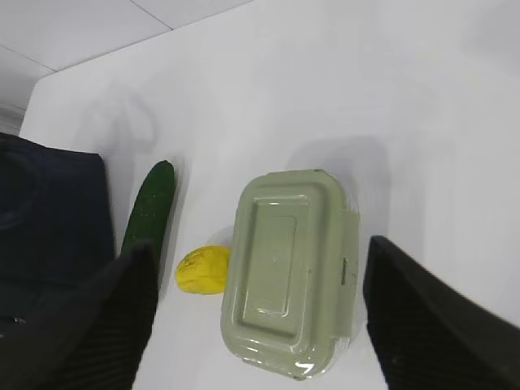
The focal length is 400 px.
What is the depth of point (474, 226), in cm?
27.4
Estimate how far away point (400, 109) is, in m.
0.33
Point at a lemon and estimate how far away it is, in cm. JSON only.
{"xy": [201, 274], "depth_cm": 36.9}
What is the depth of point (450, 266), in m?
0.28
